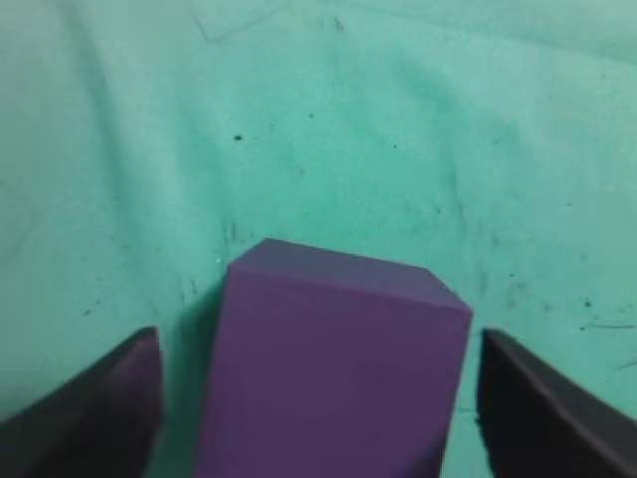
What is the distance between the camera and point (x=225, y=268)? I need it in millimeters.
about 165 mm
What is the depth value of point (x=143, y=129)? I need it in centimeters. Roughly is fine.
about 17 cm
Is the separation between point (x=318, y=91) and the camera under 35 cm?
yes
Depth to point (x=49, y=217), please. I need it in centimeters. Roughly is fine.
about 17 cm
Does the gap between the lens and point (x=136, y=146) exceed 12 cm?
yes
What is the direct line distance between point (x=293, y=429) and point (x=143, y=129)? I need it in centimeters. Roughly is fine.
about 11 cm
